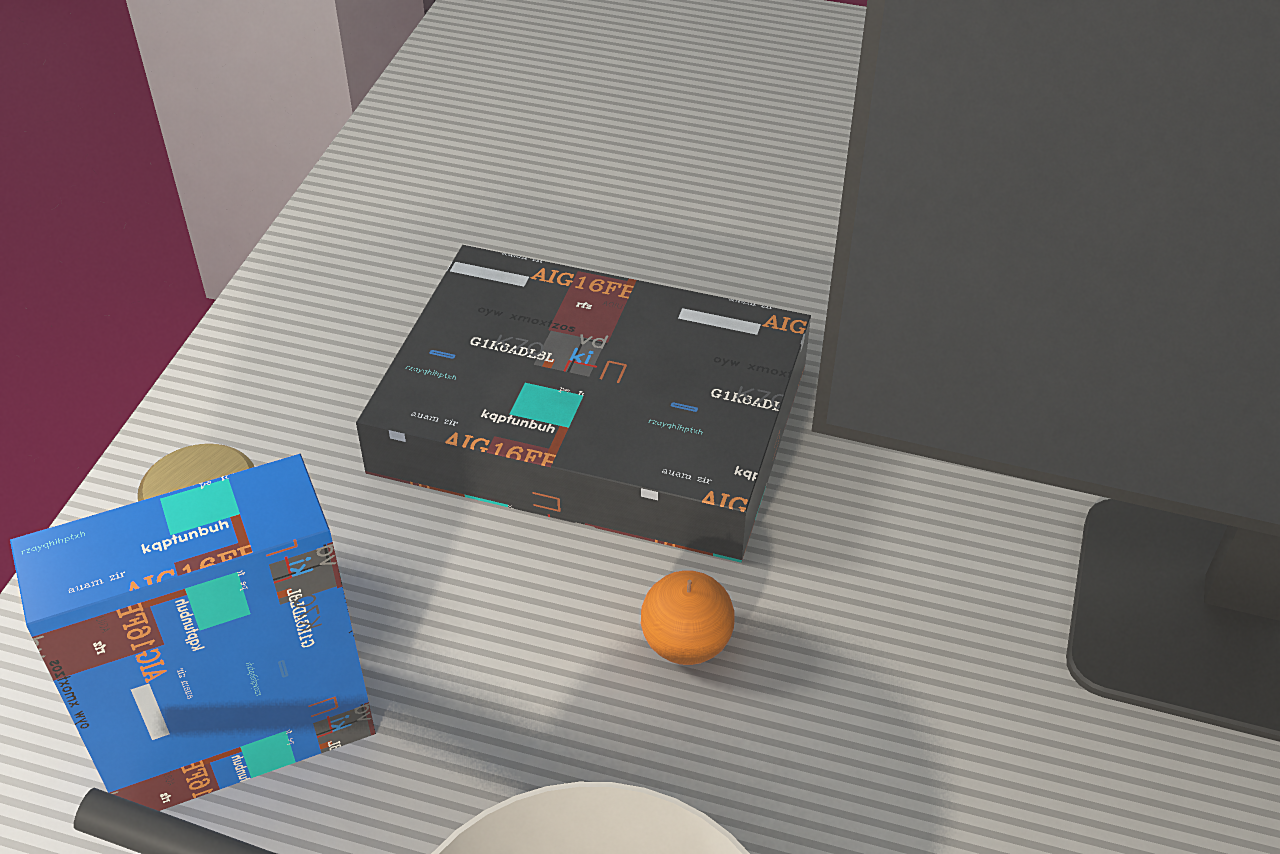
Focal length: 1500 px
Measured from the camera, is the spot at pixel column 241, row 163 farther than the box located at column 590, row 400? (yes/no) Yes
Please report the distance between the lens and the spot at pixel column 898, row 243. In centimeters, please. 85.8 centimetres
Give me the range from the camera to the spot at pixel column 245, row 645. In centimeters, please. 83.0 centimetres
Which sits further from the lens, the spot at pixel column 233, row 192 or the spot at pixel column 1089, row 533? The spot at pixel column 233, row 192
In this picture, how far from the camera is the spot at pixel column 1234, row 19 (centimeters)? 70.7 centimetres
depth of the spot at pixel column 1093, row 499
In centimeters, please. 107.9 centimetres
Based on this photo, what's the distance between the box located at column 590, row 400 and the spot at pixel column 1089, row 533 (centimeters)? 36.2 centimetres
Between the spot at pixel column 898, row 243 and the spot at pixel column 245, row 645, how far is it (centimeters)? 43.2 centimetres
